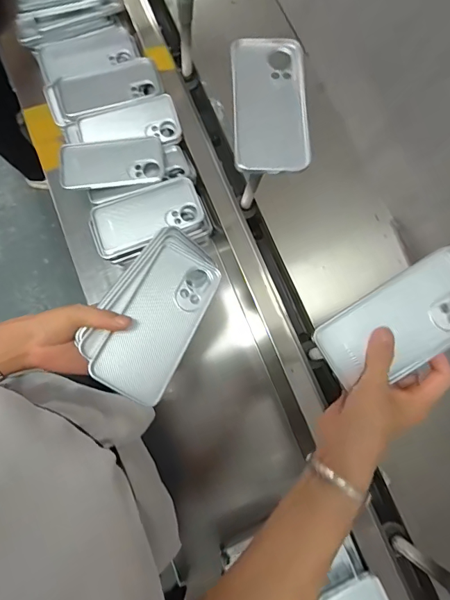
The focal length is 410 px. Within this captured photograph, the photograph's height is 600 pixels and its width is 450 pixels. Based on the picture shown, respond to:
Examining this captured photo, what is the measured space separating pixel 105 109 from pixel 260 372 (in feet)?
2.080

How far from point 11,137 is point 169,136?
99.6cm

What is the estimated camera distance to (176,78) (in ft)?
2.260

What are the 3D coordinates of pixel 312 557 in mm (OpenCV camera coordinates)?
(66, 201, 349)

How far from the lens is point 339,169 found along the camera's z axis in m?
0.784

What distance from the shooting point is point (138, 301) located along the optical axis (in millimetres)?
430

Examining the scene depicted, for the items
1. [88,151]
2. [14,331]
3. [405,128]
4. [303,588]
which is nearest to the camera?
[303,588]

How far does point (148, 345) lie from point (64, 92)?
0.496 meters

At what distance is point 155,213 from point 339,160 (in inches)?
14.87

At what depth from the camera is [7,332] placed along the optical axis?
408 millimetres

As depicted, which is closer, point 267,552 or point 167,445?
point 267,552

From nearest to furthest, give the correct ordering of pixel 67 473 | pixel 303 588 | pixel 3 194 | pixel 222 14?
pixel 67 473, pixel 303 588, pixel 222 14, pixel 3 194

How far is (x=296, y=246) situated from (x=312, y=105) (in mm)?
277

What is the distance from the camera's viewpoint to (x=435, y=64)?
452 millimetres

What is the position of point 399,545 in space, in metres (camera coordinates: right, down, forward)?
(0.219, 0.310, 0.575)

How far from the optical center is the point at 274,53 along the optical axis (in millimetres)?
451

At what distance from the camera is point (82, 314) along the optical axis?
40.3cm

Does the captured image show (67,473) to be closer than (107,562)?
No

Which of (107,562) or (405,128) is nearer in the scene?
(107,562)

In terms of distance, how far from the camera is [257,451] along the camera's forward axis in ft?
2.926

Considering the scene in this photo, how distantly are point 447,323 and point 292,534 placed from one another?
0.237m

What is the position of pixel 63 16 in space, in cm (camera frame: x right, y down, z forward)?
(-29.8, -52.2, 69.0)

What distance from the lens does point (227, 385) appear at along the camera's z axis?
966mm
